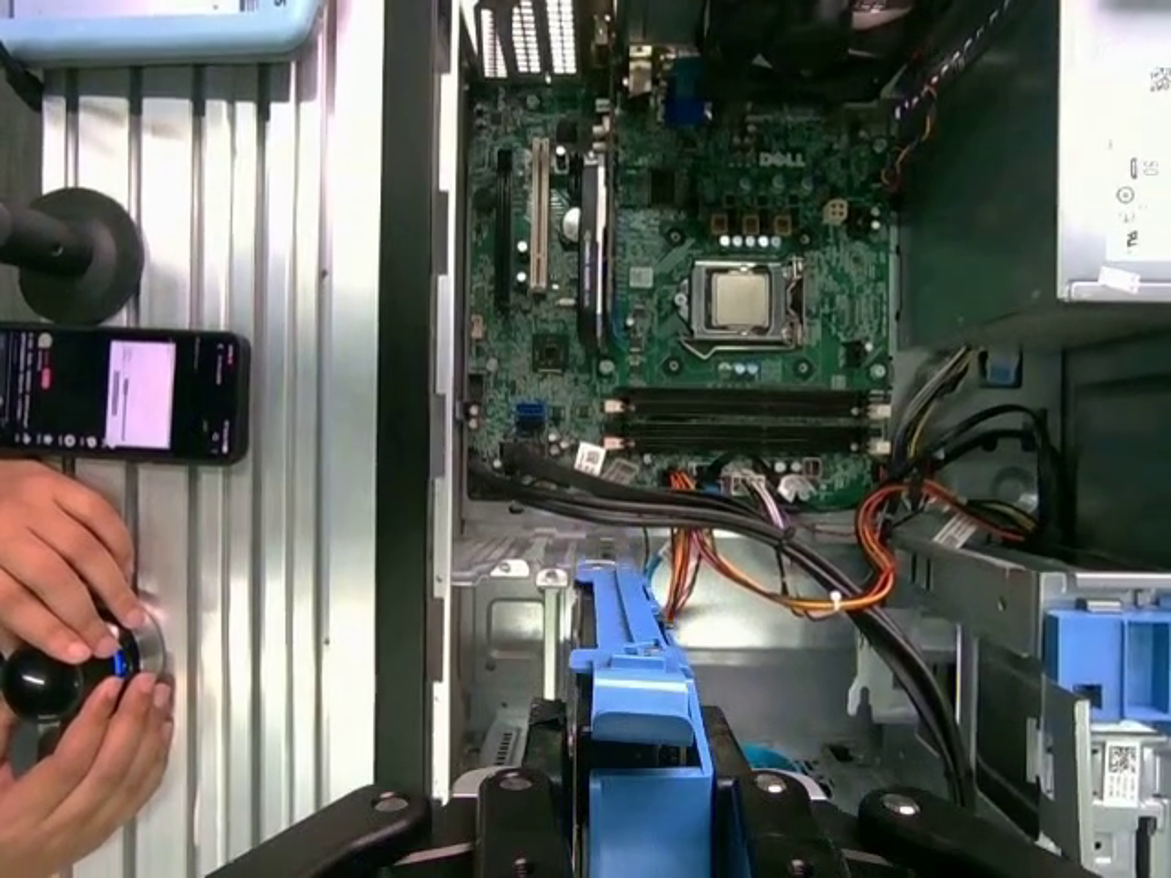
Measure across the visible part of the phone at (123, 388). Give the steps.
Actual size ≈ 7.9 cm
Endpoints: (121, 459), (126, 327)
Size in pixels = √((126 - 121)² + (459 - 327)²) = 132 px
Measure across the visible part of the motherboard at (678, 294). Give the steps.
Actual size ≈ 20.8 cm
Endpoints: (674, 467), (683, 98)
Size in pixels = √((683 - 674)² + (467 - 98)²) = 369 px
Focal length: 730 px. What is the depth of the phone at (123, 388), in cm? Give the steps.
Distance from the camera = focal length × actual size / size in pixels = 730 × 7.9 / 132 = 43.7 cm
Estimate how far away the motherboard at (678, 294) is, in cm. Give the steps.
Distance from the camera = focal length × actual size / size in pixels = 730 × 20.8 / 369 = 41.1 cm
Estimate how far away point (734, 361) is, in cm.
41.6
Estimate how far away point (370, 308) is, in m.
0.44
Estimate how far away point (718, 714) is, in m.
0.14
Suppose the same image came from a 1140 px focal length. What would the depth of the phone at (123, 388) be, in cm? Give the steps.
Distance from the camera = focal length × actual size / size in pixels = 1140 × 7.9 / 132 = 68.2 cm
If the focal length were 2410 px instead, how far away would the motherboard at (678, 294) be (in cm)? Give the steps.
Distance from the camera = focal length × actual size / size in pixels = 2410 × 20.8 / 369 = 135.8 cm
